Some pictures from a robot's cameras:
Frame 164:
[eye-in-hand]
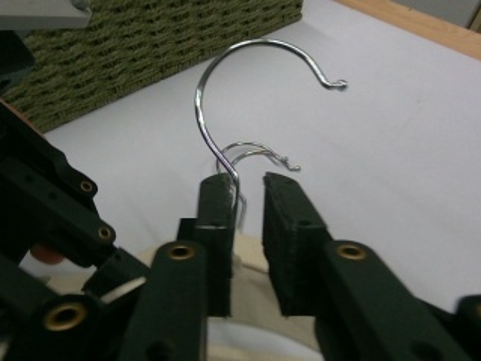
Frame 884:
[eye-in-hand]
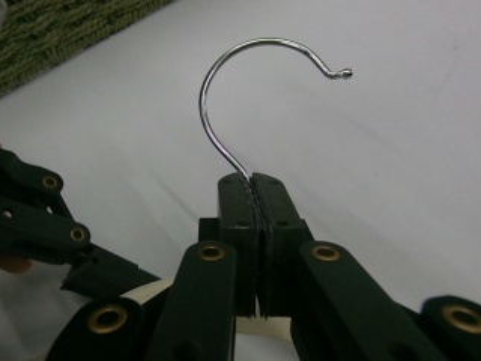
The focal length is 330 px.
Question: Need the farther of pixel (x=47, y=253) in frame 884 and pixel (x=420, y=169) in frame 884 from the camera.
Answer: pixel (x=420, y=169) in frame 884

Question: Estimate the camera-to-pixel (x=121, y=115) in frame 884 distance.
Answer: about 7.4 inches

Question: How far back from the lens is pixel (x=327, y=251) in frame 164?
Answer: about 2.8 inches

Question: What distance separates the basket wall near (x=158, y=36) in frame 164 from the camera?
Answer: about 11.0 inches

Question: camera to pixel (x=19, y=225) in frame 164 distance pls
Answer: about 4.7 inches

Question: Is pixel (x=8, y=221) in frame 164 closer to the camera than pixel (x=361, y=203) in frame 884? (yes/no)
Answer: yes

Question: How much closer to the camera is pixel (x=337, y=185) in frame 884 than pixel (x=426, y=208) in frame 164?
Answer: 2.0 inches

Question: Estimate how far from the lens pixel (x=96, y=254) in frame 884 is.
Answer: about 3.8 inches

